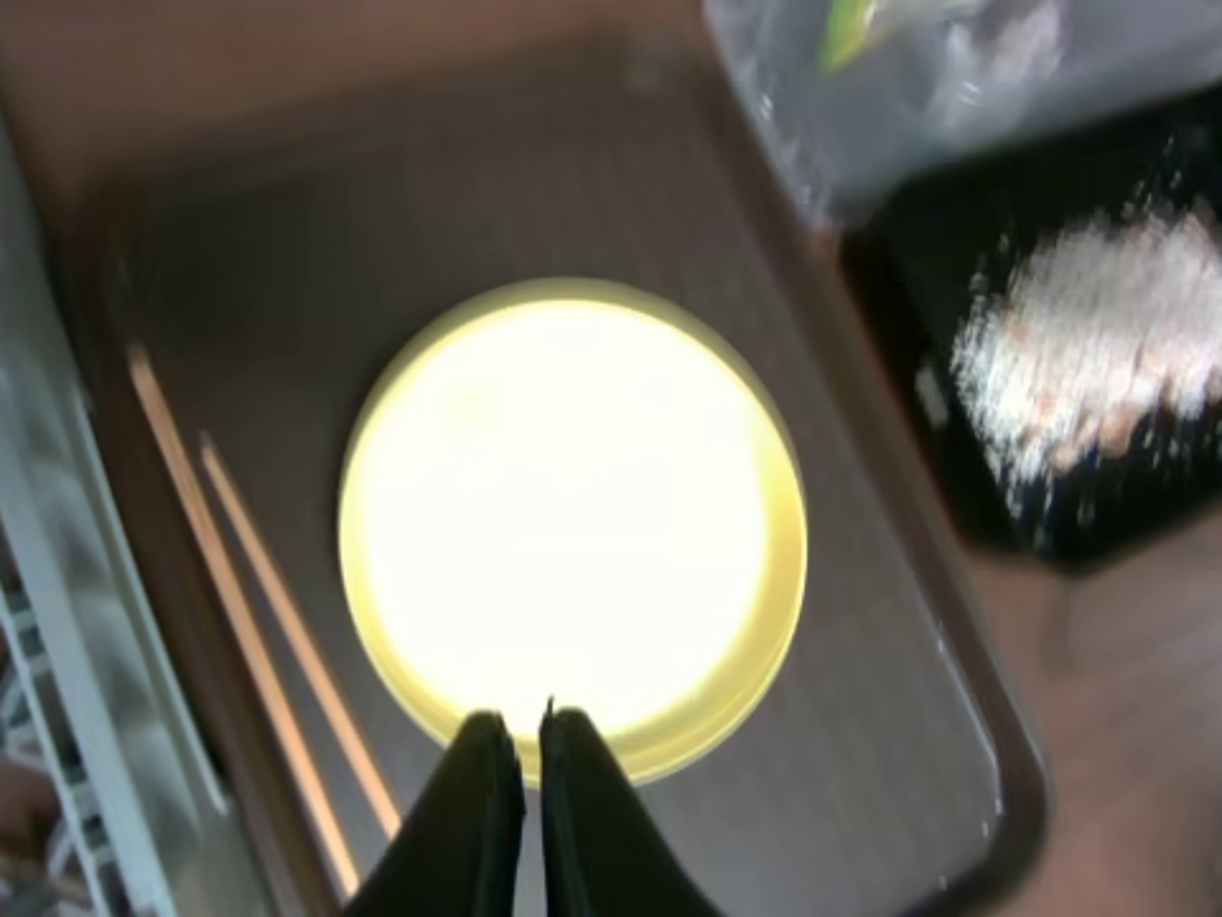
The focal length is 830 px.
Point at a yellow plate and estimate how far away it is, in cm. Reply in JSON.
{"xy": [571, 523], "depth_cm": 33.9}
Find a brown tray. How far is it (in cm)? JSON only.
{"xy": [278, 253], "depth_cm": 33.3}
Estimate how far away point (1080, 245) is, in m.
0.417
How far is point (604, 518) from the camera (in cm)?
34.2
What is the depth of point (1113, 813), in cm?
37.2
